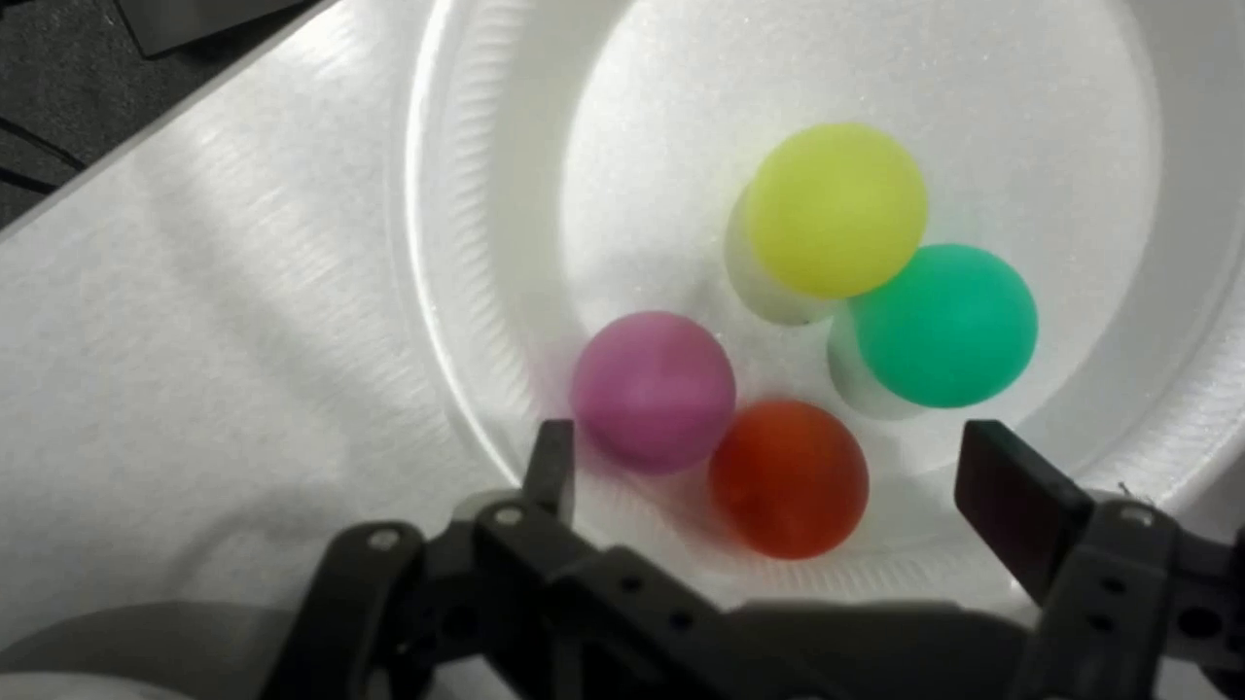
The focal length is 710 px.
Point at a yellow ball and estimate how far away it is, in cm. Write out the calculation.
Location: (837, 209)
Opposite edges: (797, 133), (874, 287)
Apparent size = sqrt((874 - 797)^2 + (287 - 133)^2) = 172 px
Physical size ≈ 3.9 cm
Depth = focal length * physical size / apparent size = 710 * 3.9 / 172 = 16.1 cm
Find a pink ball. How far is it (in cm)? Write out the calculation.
Location: (653, 393)
Opposite edges: (584, 349), (725, 434)
Apparent size = sqrt((725 - 584)^2 + (434 - 349)^2) = 165 px
Physical size ≈ 3.8 cm
Depth = focal length * physical size / apparent size = 710 * 3.8 / 165 = 16.4 cm
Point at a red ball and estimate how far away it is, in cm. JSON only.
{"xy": [789, 479], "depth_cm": 16.4}
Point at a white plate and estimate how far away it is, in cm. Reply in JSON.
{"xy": [672, 185], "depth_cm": 18.1}
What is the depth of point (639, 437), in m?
0.157
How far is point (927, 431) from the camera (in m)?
0.205
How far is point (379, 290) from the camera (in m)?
0.185
